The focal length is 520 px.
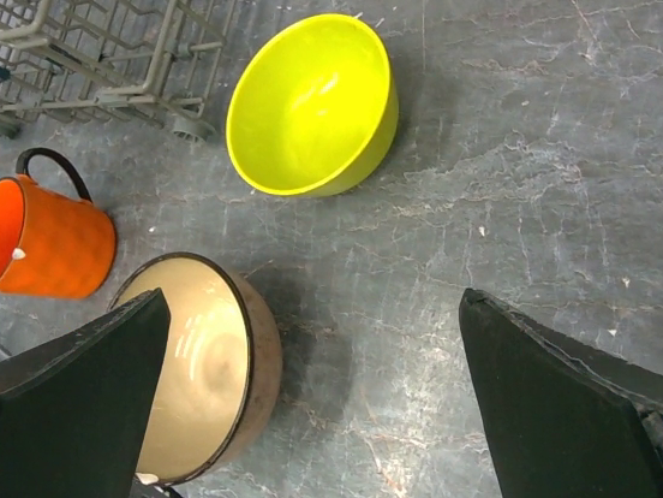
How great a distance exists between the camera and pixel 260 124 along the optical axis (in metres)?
0.340

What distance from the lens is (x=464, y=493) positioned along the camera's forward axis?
259 millimetres

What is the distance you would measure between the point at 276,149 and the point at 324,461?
7.71 inches

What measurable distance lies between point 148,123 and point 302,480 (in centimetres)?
31.7

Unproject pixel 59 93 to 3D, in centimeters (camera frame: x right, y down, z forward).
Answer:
(-28.8, -16.5, 53.7)

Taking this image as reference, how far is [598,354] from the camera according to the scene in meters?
0.097

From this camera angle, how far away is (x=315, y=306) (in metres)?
0.327

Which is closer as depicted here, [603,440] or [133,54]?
[603,440]

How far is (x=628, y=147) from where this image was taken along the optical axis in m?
0.255

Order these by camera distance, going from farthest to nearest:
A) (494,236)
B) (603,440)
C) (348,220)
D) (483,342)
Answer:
1. (348,220)
2. (494,236)
3. (483,342)
4. (603,440)

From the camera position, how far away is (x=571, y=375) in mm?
87

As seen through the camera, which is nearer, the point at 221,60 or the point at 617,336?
the point at 617,336

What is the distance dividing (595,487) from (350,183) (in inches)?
9.30

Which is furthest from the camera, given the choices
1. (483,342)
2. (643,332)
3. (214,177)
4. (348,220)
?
(214,177)

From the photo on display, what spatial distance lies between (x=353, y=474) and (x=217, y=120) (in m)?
0.277

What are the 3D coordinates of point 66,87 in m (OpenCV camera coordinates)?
(-0.282, -0.172, 0.541)

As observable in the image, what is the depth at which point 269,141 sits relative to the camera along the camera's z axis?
342 millimetres

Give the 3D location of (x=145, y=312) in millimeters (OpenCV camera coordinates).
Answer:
(-47, 16, 129)

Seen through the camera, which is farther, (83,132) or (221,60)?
(83,132)

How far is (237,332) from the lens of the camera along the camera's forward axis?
0.337m

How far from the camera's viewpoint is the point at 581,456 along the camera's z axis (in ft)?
0.272

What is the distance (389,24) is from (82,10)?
40.2cm

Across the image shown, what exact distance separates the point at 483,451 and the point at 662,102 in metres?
0.191
